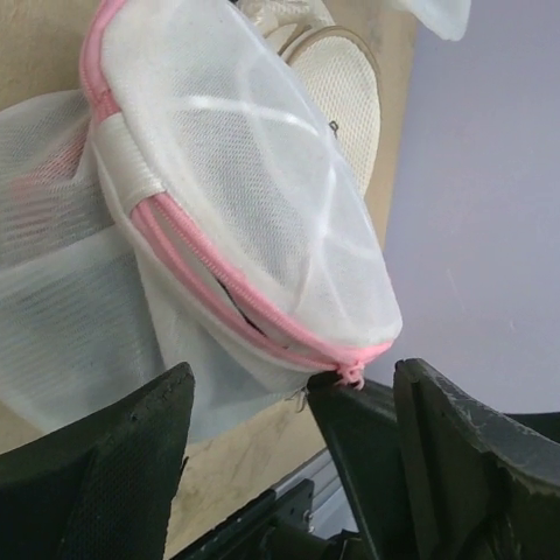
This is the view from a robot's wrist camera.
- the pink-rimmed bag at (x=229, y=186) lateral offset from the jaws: left by 0.02 m
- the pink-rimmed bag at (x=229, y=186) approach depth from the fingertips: 0.04 m
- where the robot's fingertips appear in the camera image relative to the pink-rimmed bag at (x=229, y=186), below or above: below
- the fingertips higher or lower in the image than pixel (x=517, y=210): lower
